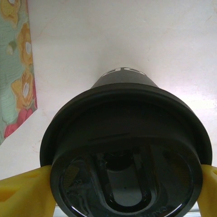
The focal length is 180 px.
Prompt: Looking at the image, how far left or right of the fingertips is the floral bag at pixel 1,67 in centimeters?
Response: left: 8.7

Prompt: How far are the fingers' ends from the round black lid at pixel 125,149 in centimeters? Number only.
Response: 3.2

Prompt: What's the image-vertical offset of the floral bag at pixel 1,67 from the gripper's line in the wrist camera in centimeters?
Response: up: 4.4

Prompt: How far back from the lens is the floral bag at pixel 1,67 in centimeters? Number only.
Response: 12.2

